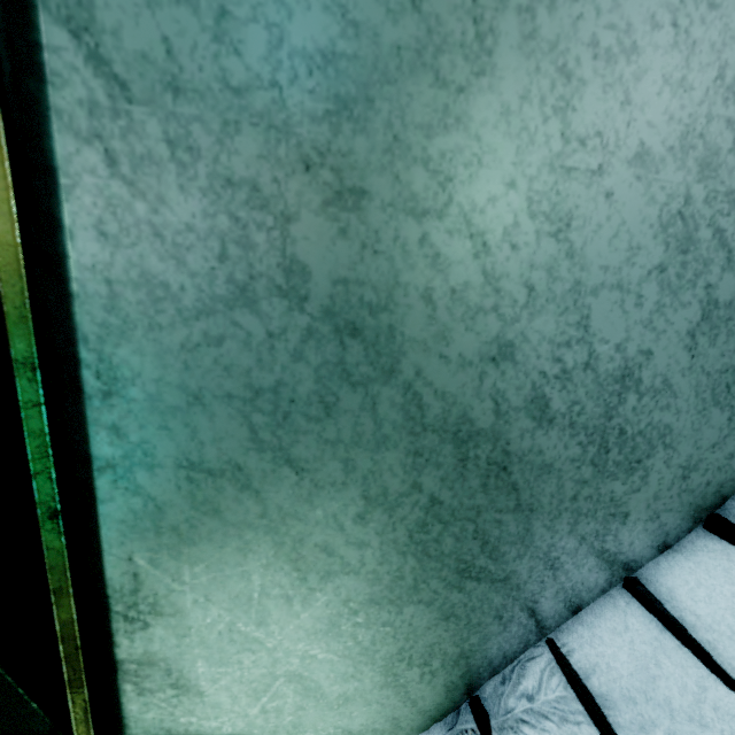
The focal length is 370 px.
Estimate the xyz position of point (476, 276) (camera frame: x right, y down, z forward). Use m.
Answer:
(0.17, -0.14, 0.57)

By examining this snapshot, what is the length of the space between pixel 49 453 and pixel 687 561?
1.17 meters

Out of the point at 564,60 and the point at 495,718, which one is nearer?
the point at 564,60

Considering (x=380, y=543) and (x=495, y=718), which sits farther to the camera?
(x=495, y=718)

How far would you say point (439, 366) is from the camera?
0.60m

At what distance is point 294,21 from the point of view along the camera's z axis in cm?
46

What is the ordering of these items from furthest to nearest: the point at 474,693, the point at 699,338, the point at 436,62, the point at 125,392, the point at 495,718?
the point at 474,693, the point at 495,718, the point at 699,338, the point at 125,392, the point at 436,62

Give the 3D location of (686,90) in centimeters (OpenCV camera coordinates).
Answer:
(47, -41, 54)

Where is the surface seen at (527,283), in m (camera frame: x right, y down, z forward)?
(0.26, -0.13, 0.59)

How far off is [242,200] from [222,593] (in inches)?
25.9

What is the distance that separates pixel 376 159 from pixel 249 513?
591 mm

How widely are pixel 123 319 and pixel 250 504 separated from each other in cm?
35

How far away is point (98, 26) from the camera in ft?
1.42

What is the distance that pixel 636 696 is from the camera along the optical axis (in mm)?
648

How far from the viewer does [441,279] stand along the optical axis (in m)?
0.57

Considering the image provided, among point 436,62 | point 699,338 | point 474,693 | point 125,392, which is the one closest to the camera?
point 436,62

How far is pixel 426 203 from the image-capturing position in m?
0.54

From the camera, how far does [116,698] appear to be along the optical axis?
0.69m

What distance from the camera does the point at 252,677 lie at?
718 mm

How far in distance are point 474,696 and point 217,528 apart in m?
0.69

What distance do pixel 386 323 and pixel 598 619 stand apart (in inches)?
30.4

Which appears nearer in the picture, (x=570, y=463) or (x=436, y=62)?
(x=436, y=62)

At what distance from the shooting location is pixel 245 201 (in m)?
0.50
